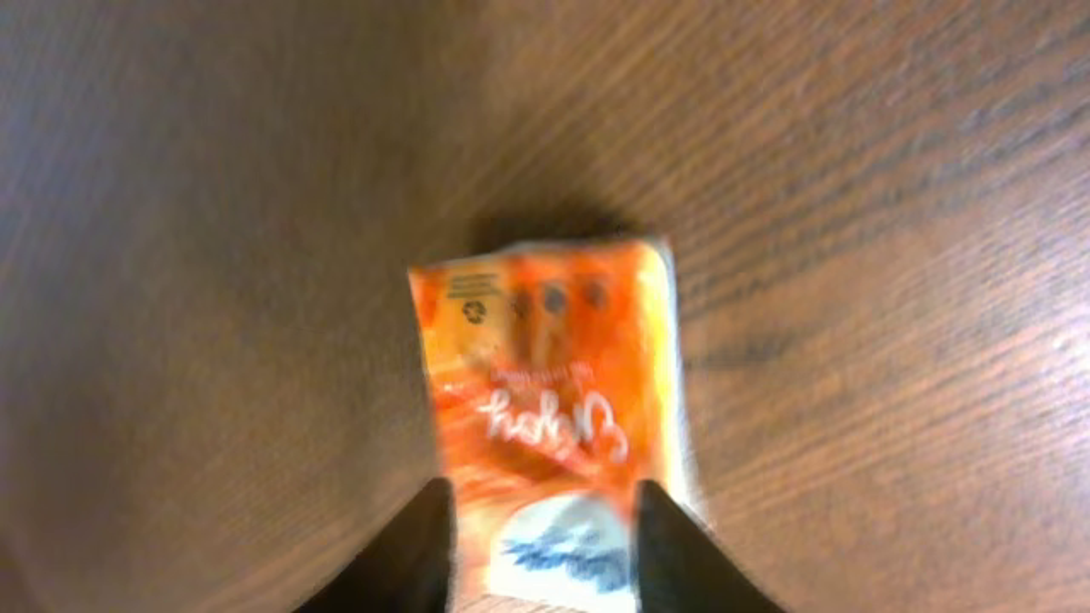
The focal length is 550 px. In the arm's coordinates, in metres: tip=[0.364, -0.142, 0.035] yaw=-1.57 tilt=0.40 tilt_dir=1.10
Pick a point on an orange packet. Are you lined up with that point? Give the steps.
Orange packet: pixel (547, 317)
Spot straight below the gripper: (557, 479)
Gap right in the image: about -0.004 m
Gap up in the image: about 0.029 m
Image right, in the arm's axes = (cos(yaw), sin(yaw)) = (cos(-1.57), sin(-1.57)) = (0.001, -1.000)
Image up, in the arm's axes = (-sin(yaw), cos(yaw)) = (1.000, 0.001)
Move = gap right * image right + gap up * image up = -0.004 * (0.001, -1.000) + 0.029 * (1.000, 0.001) = (0.029, 0.004) m
New position = tip + move = (0.364, -0.142) + (0.029, 0.004) = (0.393, -0.138) m
Distance to move = sqrt(0.029^2 + 0.004^2) = 0.029 m
Lined up (within 0.02 m)? 0.029 >= 0.02, so no
